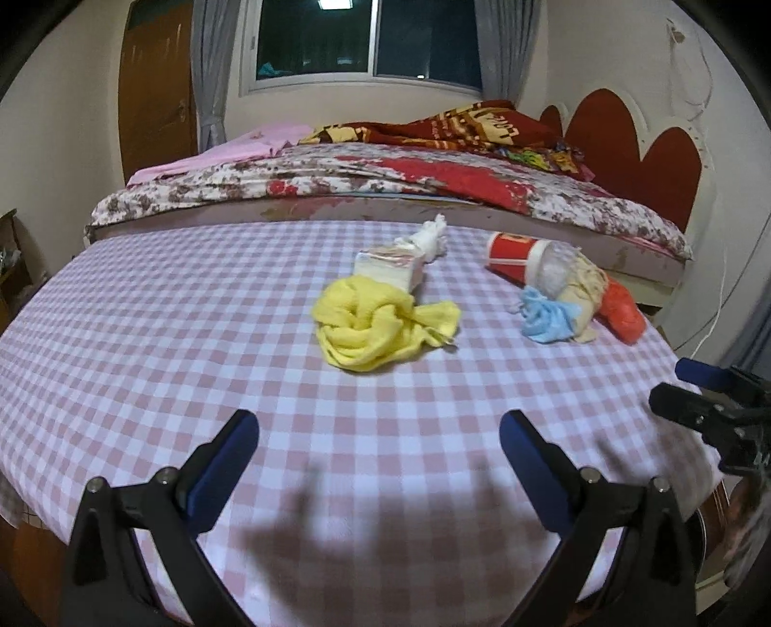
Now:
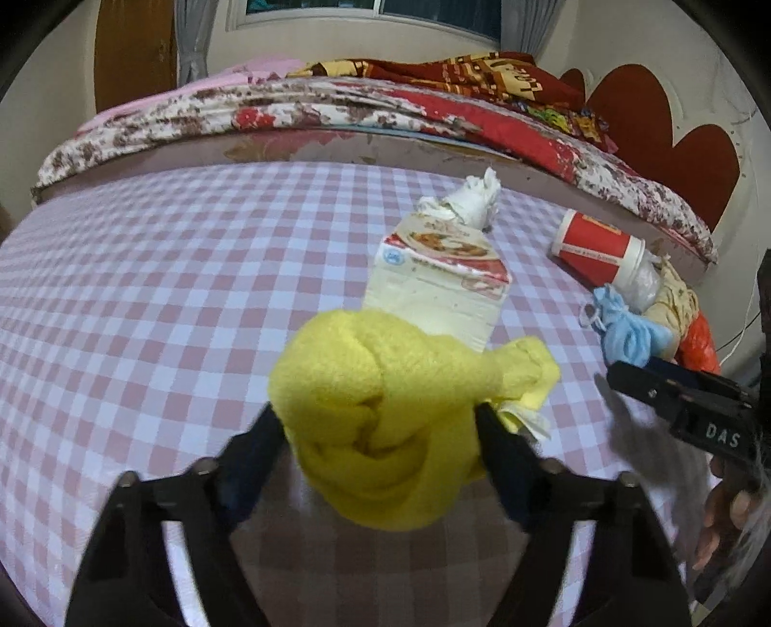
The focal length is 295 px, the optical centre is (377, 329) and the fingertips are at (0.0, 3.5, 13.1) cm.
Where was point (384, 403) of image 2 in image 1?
[355, 307]
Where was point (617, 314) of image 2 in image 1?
[534, 303]
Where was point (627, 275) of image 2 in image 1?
[534, 271]
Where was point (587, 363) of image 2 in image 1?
[511, 339]
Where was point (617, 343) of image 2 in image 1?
[528, 320]
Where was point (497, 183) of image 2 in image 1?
[443, 223]
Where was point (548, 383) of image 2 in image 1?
[452, 318]
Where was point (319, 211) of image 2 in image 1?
[332, 251]
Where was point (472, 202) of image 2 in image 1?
[426, 237]
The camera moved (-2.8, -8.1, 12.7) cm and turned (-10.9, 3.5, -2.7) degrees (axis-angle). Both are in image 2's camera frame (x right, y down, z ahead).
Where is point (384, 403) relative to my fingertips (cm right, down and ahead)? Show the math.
Match in image 1: (355, 307)
Lens distortion: small
Without the rotation = (355, 307) rotated by (10.9, -3.5, 2.7) degrees = (338, 247)
Disparity in y = 247 - 403 = -156 px
Pixels from centre = 247 - 329 = -82 px
Depth = (focal length × move down - pixels from centre × move ahead) / disparity = (295 × (-8.1) - (-82) × 12.7) / (-156) = (-2389.5 - (-1041.4)) / (-156) = -1348.1 / (-156) = 8.6 cm
Right of the camera = (x - centre x) × depth / focal length = (384 - 377) × 8.6 / 295 = 0.2 cm
Down from the camera = (y - centre y) × depth / focal length = (403 - 329) × 8.6 / 295 = 2.2 cm
From the fingertips = (right, down, depth) - fingertips = (0.2, 2.2, 8.6) - (0.0, 3.5, 13.1) = (0.2, -1.3, -4.5) cm
Between the fingers? no
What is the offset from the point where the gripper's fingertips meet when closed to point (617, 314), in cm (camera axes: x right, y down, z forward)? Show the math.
Match in image 1: (534, 303)
Lens distortion: too large to triangulate
Estimated depth ≈ 16.5 cm
Right of the camera ≈ 17.9 cm
Down from the camera ≈ -1.1 cm
From the fingertips = (right, down, depth) - fingertips = (17.9, -1.1, 16.5) - (0.0, 3.5, 13.1) = (17.9, -4.6, 3.4) cm
Between the fingers? no
